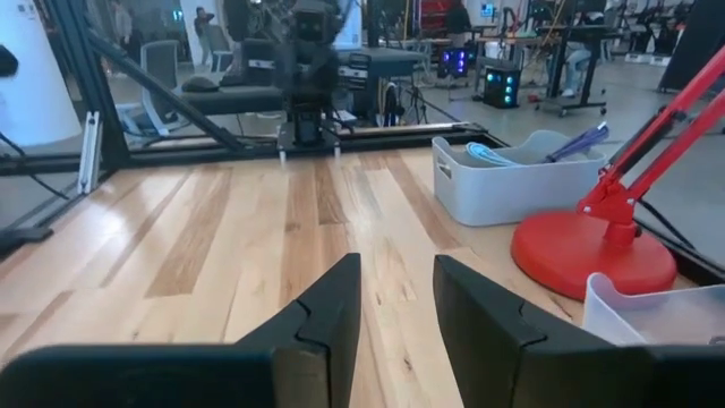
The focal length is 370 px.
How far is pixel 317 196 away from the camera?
1.860 ft

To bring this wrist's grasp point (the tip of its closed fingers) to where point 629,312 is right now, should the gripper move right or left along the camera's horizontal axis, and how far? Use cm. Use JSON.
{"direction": "right", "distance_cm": 19.5}

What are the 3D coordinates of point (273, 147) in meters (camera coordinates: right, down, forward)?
(-0.176, -0.116, 0.734)

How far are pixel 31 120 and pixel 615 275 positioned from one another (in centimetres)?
364.9

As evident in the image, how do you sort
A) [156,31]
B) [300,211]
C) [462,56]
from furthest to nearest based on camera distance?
[462,56], [156,31], [300,211]

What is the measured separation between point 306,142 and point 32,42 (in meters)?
3.205

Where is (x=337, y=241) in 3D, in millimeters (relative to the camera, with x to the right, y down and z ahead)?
(-31, 43, 449)

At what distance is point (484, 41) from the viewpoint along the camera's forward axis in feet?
16.121

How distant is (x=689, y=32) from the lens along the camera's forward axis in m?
4.661

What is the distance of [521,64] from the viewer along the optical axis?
16.147 feet

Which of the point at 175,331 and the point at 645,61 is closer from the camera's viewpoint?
the point at 175,331

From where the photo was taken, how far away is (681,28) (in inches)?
192.91

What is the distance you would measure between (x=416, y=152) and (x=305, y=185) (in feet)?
0.827

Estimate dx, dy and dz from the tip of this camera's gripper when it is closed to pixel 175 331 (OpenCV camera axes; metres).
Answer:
(-0.174, 0.090, 0.212)

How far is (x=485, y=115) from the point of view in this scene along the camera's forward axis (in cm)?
474.1

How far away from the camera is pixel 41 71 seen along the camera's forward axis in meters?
2.773

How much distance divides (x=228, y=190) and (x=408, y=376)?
1.419 ft

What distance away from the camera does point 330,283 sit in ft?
0.277

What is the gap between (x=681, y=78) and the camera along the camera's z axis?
4.832 metres

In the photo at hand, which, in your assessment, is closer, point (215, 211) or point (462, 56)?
point (215, 211)

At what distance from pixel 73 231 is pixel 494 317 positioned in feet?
1.880

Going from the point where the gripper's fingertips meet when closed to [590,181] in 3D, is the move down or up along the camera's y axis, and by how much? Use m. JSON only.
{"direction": "up", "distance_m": 0.049}

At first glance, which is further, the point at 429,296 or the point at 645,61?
the point at 645,61

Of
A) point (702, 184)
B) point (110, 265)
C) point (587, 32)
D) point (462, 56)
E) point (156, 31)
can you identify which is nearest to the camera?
point (110, 265)

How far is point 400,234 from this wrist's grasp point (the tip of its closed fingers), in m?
0.355

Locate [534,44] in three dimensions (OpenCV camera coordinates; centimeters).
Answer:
(220.1, -207.7, 473.8)

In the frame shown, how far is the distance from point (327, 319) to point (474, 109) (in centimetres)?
536.6
